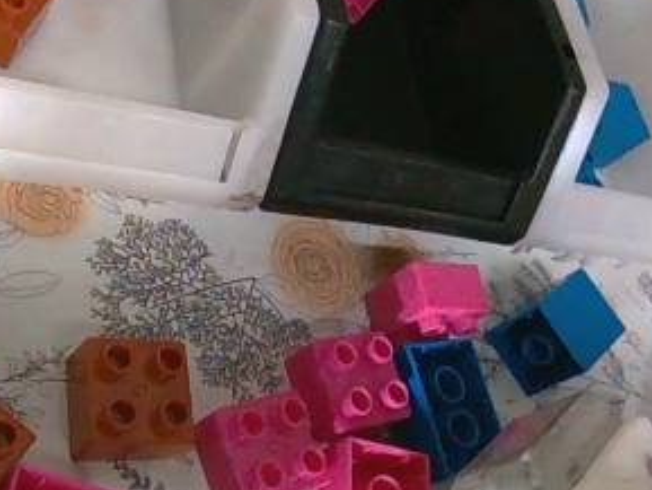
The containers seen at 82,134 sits 25.4 centimetres from the camera.
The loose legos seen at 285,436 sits 27.0 centimetres from the camera.
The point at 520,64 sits 35.6 centimetres from the camera.
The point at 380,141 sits 37.9 centimetres from the camera.
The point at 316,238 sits 33.9 centimetres from the camera.
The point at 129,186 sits 26.9 centimetres from the camera.
